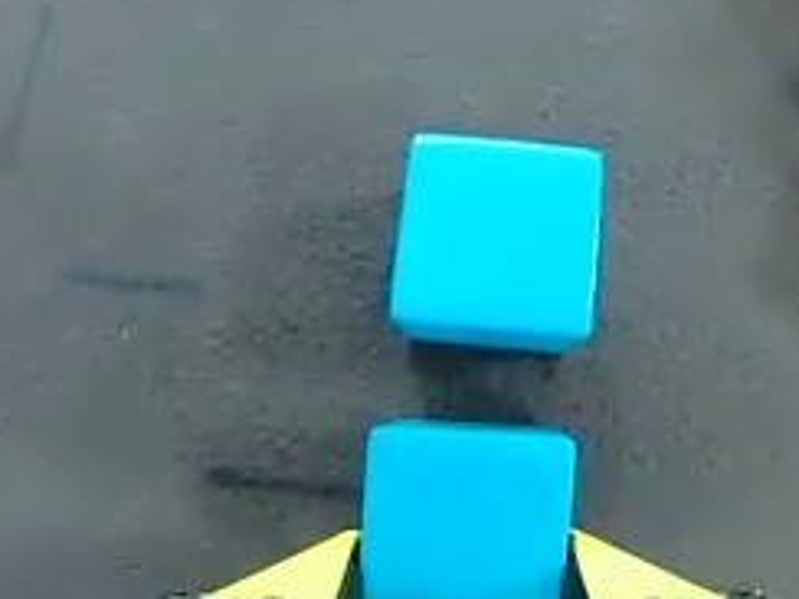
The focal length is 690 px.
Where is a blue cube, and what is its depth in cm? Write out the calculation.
Pixel: (499, 214)
Edge pixels: (488, 348), (509, 143)
Apparent span = √((509 - 488)² + (348 - 143)²) = 206 px
Physical span ≈ 3.2 cm
Depth = focal length × physical span / apparent span = 690 × 3.2 / 206 = 10.7 cm
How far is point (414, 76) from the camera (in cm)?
14.3
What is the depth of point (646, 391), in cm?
12.9
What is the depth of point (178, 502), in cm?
12.6
